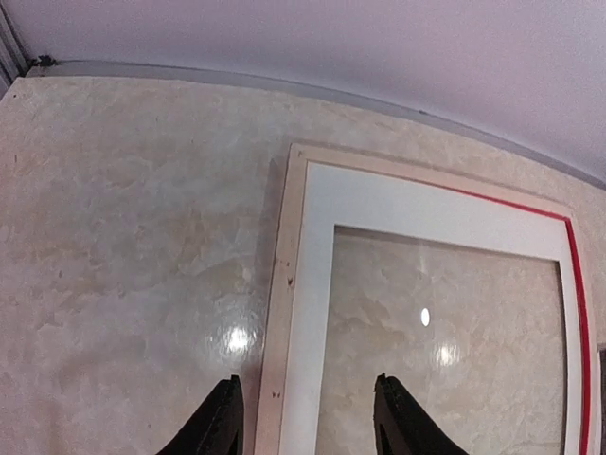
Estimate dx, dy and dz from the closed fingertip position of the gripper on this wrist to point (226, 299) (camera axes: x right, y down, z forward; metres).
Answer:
(-0.056, -0.001, 0.135)

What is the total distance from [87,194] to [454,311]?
12.69 inches

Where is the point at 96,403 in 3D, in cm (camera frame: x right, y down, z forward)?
(-14.7, 12.4, 18.2)

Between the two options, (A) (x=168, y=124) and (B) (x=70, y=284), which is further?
(A) (x=168, y=124)

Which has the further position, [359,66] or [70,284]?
[359,66]

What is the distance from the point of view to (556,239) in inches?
11.94

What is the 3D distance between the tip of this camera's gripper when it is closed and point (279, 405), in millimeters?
133

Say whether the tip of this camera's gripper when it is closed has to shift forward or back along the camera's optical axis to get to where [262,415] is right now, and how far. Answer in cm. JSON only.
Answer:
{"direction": "forward", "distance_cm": 10.7}

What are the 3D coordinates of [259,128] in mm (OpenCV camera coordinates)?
(-40, -90, 293)

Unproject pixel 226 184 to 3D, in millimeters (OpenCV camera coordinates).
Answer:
(-63, -35, 266)

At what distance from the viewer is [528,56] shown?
0.827 feet

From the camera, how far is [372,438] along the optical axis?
0.204 m

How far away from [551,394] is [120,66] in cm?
56.8

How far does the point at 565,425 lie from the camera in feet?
0.718

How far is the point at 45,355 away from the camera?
0.611ft

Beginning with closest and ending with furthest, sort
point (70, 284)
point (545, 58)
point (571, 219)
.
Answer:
point (70, 284)
point (545, 58)
point (571, 219)

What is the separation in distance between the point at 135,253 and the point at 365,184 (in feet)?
0.645

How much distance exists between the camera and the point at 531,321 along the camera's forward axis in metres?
0.259

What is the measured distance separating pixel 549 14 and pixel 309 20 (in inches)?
9.04

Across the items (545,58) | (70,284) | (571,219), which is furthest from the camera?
(571,219)

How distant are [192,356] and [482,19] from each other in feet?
1.201

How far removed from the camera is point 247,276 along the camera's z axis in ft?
0.783

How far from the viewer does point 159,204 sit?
0.249m

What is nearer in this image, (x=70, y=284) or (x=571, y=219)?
(x=70, y=284)

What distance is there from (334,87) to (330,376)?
28.5cm

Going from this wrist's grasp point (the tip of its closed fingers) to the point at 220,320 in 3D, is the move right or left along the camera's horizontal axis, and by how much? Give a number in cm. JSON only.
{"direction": "left", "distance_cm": 6.0}

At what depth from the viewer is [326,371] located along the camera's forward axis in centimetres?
22.0
